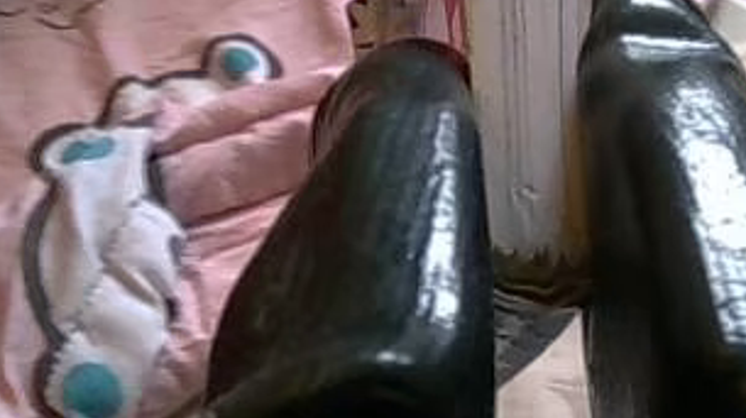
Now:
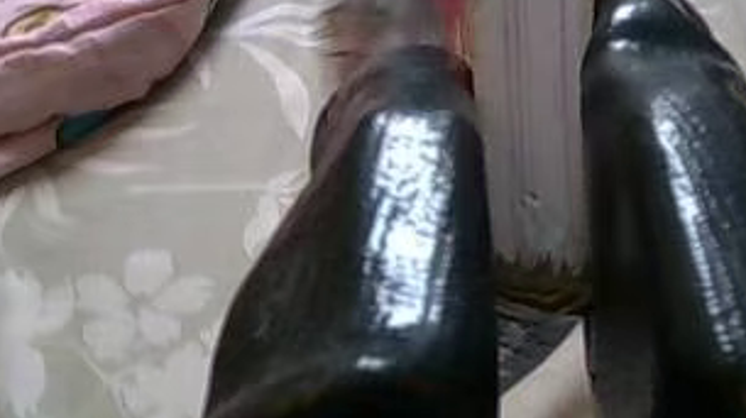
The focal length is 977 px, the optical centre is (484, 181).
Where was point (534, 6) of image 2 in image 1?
moved
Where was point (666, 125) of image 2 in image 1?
moved
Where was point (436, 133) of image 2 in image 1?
moved
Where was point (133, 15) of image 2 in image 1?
hidden
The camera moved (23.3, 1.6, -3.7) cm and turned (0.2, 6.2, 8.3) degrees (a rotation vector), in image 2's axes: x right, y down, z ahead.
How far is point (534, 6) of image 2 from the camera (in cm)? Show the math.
In image 1: it moved, so can't triangulate
Depth by eye ≈ 7.3 cm
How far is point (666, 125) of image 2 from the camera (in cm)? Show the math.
In image 1: it moved, so can't triangulate
Depth by eye ≈ 6.8 cm
